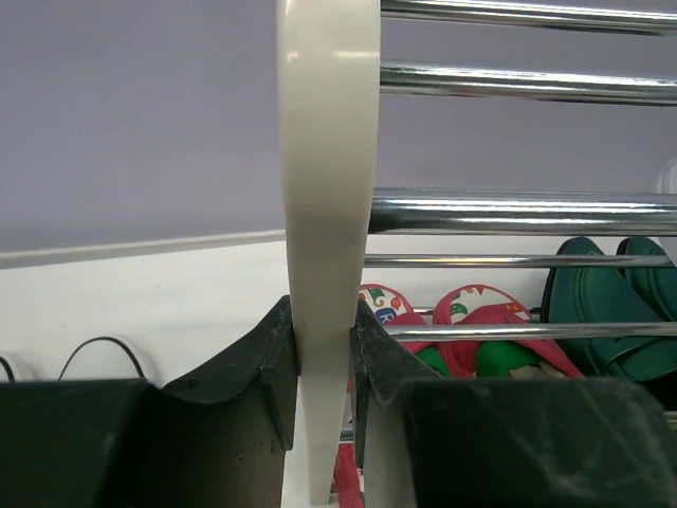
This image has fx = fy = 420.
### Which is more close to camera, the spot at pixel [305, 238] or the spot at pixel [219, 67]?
The spot at pixel [305, 238].

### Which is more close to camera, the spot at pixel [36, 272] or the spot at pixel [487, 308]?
The spot at pixel [487, 308].

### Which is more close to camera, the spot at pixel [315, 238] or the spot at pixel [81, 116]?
The spot at pixel [315, 238].

